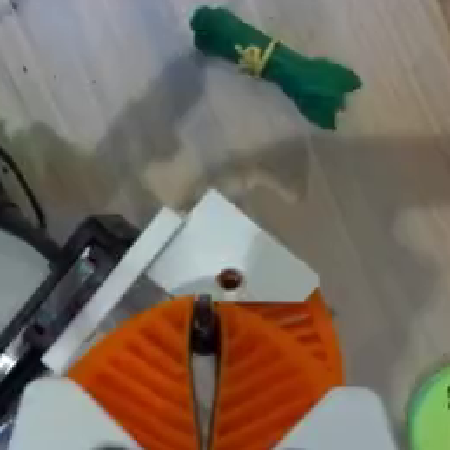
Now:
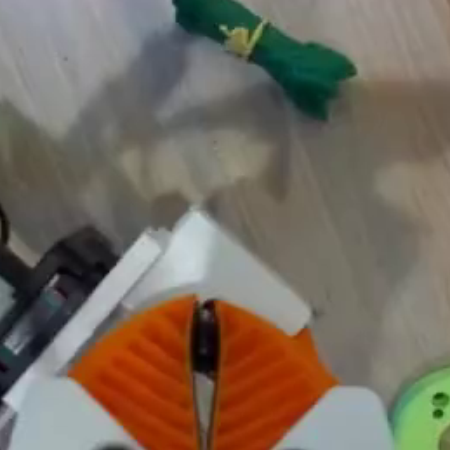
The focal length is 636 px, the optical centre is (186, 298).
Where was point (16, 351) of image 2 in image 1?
[54, 315]
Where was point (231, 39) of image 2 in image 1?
[245, 57]
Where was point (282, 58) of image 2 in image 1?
[292, 73]
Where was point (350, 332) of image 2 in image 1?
[365, 330]
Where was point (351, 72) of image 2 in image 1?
[357, 84]
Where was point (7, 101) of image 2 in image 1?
[42, 123]
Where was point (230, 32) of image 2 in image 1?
[243, 50]
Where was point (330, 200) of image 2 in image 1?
[342, 204]
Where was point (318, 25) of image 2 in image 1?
[325, 43]
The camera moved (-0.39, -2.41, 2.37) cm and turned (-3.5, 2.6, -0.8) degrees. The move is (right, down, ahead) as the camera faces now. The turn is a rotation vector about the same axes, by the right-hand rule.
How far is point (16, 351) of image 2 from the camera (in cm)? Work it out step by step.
Match in image 1: (54, 315)
Lens distortion: small
Without the rotation = (54, 315) rotated by (3.5, -2.6, 0.8) degrees = (24, 274)
Parallax in y = 274 − 351 = -77 px
Pixels from centre = 274 − 298 = -24 px
Depth = (focal length × move down − pixels from centre × move ahead) ÷ parallax = (636 × (-2.41) − (-24) × 2.37) ÷ (-77) = (-1532.76 − (-56.88)) ÷ (-77) = -1475.88 ÷ (-77) = 19.2 cm
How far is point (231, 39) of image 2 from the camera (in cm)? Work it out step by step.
Match in image 1: (245, 57)
Lens distortion: small
Without the rotation = (245, 57) rotated by (3.5, -2.6, 0.8) degrees = (221, 13)
Parallax in y = 13 − 39 = -26 px
Pixels from centre = 13 − 298 = -285 px
Depth = (focal length × move down − pixels from centre × move ahead) ÷ parallax = (636 × (-2.41) − (-285) × 2.37) ÷ (-26) = (-1532.76 − (-675.45)) ÷ (-26) = -857.31 ÷ (-26) = 33.0 cm
